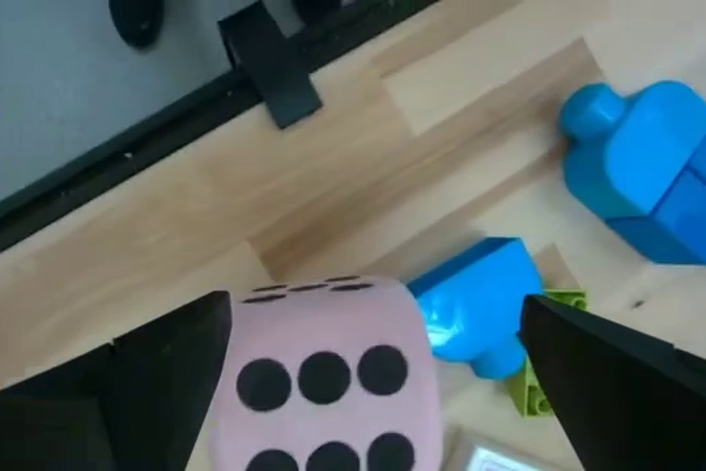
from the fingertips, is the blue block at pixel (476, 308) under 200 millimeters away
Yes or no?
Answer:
Yes
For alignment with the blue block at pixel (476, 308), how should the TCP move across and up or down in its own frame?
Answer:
Right by 52 millimeters, then down by 42 millimeters
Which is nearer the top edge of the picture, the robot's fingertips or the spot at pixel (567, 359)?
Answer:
The robot's fingertips
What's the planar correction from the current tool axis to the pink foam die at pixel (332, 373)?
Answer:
Left by 13 millimeters, then down by 33 millimeters
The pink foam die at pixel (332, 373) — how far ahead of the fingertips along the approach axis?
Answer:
16 millimeters
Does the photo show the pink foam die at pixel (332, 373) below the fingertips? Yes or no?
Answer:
Yes
